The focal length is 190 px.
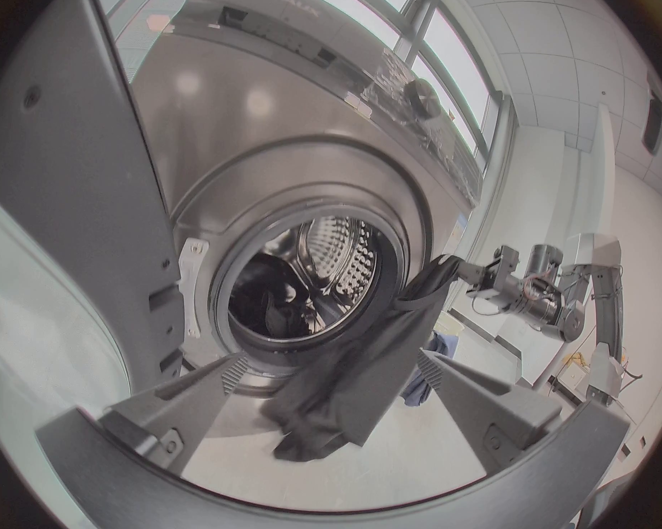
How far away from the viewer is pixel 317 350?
38.3 cm

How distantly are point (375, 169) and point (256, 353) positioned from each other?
0.342 metres

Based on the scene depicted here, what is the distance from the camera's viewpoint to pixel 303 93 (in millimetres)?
131

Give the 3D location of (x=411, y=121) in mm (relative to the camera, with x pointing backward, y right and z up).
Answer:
(-186, 102, 180)

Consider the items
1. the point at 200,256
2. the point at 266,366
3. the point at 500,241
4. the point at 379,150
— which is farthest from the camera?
the point at 500,241

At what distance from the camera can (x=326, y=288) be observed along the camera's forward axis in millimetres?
662

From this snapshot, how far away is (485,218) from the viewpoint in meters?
1.685

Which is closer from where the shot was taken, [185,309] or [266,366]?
[185,309]

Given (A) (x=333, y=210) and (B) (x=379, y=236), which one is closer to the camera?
(A) (x=333, y=210)

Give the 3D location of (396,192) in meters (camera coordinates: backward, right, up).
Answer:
(-0.249, 0.094, 0.103)

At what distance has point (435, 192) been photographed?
0.269 m

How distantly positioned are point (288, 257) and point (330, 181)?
1.165ft

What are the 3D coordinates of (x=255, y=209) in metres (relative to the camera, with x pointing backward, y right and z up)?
(-0.175, -0.076, 0.055)

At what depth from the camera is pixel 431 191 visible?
0.862 ft

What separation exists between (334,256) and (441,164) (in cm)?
43.7

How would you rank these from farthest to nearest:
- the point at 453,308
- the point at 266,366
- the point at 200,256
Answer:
the point at 453,308
the point at 266,366
the point at 200,256

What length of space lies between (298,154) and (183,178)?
0.111 metres

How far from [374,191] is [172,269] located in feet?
0.775

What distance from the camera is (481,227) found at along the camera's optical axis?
1731 mm

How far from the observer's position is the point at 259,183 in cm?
16.6

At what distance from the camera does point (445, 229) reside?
32.9cm

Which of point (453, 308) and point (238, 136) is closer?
point (238, 136)

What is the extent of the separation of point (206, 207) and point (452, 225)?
41.4 centimetres
